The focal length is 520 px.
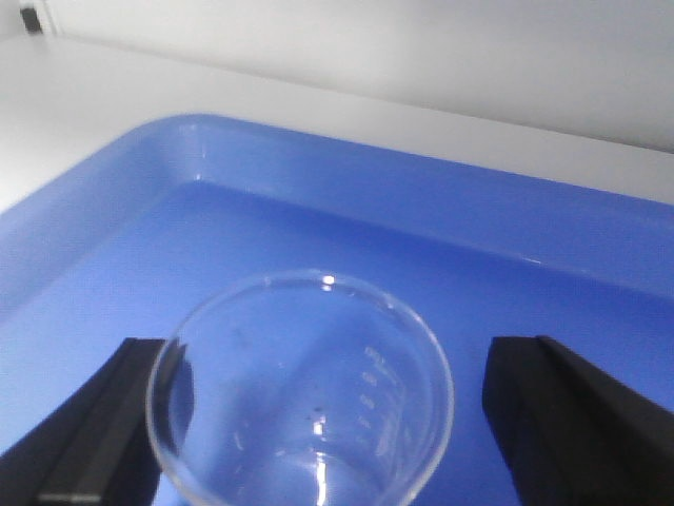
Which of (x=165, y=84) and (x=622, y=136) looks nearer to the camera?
(x=622, y=136)

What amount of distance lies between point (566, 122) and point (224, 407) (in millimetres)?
268

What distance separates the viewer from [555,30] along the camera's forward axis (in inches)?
11.79

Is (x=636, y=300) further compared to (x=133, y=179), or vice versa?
(x=133, y=179)

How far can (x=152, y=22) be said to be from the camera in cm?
43.1

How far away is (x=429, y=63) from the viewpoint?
343 mm

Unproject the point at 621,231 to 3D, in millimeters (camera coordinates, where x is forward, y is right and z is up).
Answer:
(212, 115, 2)

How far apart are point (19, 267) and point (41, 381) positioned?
0.050m

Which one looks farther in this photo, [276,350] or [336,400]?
[336,400]

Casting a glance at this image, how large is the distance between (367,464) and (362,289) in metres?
0.062

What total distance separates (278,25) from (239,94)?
58mm

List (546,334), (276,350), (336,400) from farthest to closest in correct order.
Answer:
(546,334) > (336,400) > (276,350)

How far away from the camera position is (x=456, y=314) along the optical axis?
0.208 m

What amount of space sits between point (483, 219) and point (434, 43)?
0.154m

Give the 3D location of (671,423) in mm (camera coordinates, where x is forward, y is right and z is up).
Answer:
(73, 47, -26)

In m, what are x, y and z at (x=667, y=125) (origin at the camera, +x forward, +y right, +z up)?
(0.302, 0.190, 0.063)

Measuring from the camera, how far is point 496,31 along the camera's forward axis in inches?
12.36

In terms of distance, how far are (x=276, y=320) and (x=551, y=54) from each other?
9.86 inches

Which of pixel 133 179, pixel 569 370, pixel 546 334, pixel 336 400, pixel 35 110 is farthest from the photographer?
pixel 35 110

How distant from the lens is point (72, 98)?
377mm

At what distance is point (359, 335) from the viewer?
17.6cm

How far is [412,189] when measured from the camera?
0.240 m

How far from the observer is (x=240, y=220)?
0.255 meters
